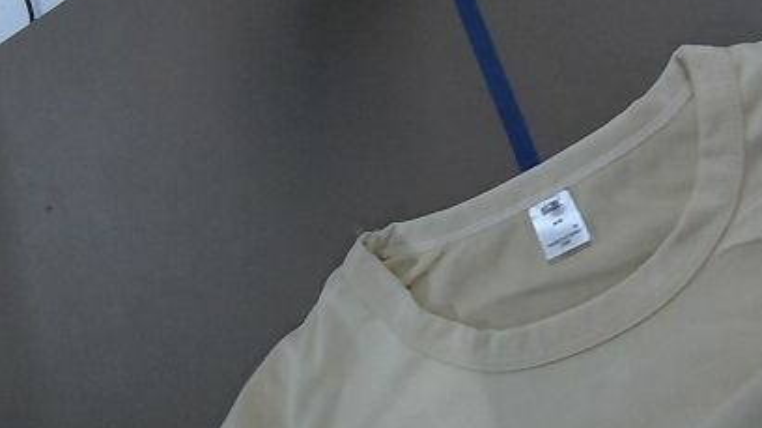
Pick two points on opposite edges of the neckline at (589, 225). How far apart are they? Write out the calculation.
Physical span ≈ 17.5 cm
Edges: (400, 338), (742, 136)
Span in the image = sqrt((742 - 400)^2 + (338 - 136)^2) = 397 px
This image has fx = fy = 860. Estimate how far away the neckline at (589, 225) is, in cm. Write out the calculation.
Distance from the camera = focal length * physical span / span in the image = 860 * 17.5 / 397 = 37.9 cm
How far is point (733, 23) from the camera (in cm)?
36.0
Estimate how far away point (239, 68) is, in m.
0.458
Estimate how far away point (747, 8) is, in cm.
35.8
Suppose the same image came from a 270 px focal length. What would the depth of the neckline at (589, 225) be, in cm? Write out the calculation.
Distance from the camera = focal length * physical span / span in the image = 270 * 17.5 / 397 = 11.9 cm
